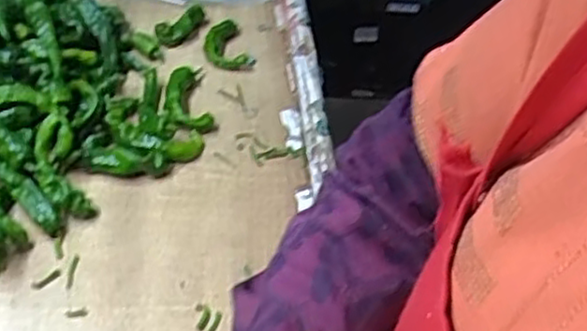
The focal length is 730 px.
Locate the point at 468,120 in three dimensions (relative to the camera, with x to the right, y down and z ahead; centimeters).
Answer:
(8.1, -2.1, 34.9)

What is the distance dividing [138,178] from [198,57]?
0.239 meters

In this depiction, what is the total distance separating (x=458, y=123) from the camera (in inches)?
13.97

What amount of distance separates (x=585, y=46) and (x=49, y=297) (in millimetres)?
499

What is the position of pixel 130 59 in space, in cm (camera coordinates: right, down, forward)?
(-19.2, -12.5, 85.1)

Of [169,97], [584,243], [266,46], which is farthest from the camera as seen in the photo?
[266,46]

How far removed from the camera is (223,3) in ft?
3.184

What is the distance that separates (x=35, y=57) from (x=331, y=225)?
485 mm

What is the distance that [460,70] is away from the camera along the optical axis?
1.208ft

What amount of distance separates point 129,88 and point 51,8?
0.460ft

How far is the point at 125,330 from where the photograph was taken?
0.603 metres

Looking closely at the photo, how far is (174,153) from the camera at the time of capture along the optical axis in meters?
0.739

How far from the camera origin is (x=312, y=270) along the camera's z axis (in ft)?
1.243

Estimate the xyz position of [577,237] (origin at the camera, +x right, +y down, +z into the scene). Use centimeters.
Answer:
(9.1, 2.3, 24.5)

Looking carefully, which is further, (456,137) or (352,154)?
(352,154)

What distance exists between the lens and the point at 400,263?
383 millimetres

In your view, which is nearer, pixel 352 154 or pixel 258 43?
pixel 352 154

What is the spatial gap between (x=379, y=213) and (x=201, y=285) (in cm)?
29.1

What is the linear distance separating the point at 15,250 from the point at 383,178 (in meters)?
0.397

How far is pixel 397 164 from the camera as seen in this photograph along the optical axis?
15.63 inches

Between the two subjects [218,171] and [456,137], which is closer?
[456,137]

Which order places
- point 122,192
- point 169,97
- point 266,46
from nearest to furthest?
point 122,192
point 169,97
point 266,46

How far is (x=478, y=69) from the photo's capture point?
13.87 inches
